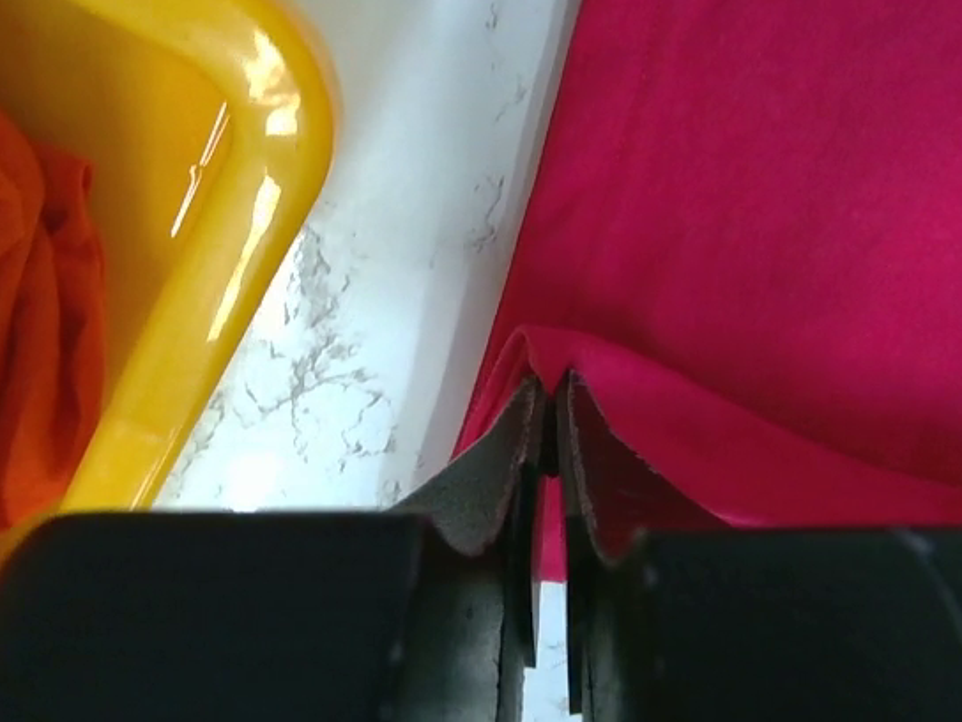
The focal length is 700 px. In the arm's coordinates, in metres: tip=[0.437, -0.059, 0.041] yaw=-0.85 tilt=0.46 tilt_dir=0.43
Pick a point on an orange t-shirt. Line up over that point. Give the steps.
Orange t-shirt: pixel (36, 337)
Where the gripper would land: (542, 357)
Offset right in the image ≈ -0.093 m
Offset up in the image ≈ 0.023 m
Image right, in the arm's axes = (cos(yaw), sin(yaw)) = (cos(-0.85), sin(-0.85)) = (0.660, -0.751)
Image up, in the arm's axes = (-sin(yaw), cos(yaw)) = (0.751, 0.660)
Move = offset right × image right + offset up × image up = -0.093 × (0.660, -0.751) + 0.023 × (0.751, 0.660) = (-0.044, 0.085) m
Target = tip + move = (0.437, -0.059) + (-0.044, 0.085) = (0.393, 0.026) m
Distance to move = √((-0.044)² + 0.085²) = 0.096 m
Lined up already (within 0.02 m)? 0.096 ≥ 0.02, so no
